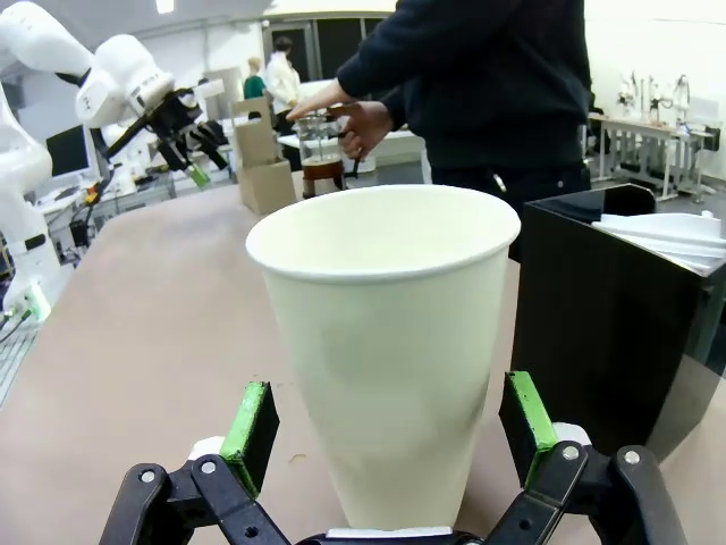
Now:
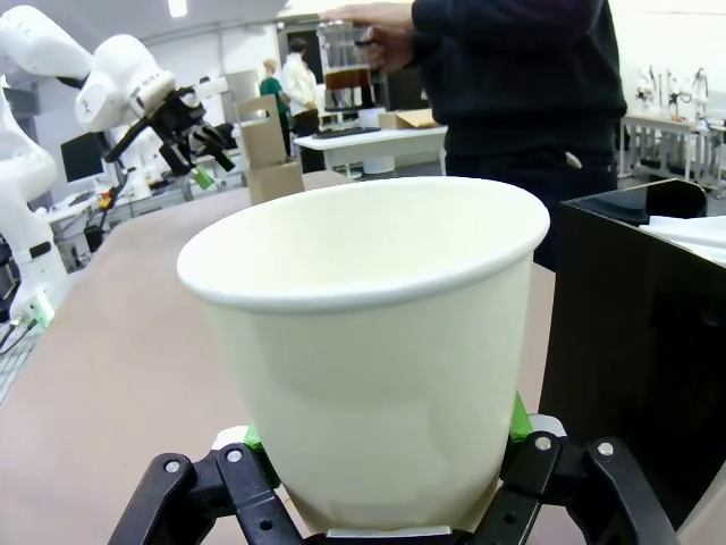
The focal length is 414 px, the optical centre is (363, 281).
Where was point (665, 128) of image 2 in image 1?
[645, 133]
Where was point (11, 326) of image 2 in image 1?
[5, 317]
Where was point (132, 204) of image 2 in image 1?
[117, 200]
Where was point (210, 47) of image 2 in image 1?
[195, 43]
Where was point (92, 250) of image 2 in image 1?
[77, 244]
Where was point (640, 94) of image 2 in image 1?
[621, 99]
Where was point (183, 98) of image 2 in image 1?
[181, 98]
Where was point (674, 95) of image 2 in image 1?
[655, 101]
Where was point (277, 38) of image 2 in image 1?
[262, 36]
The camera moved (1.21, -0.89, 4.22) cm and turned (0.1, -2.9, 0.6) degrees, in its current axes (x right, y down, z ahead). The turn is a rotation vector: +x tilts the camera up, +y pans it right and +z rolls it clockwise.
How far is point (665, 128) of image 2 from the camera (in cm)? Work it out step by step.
In image 1: (645, 133)
Lens distortion: too large to triangulate
Depth ≈ 331.7 cm
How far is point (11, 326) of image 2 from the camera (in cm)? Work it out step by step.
In image 1: (5, 317)
Lens distortion: too large to triangulate
Depth ≈ 66.2 cm
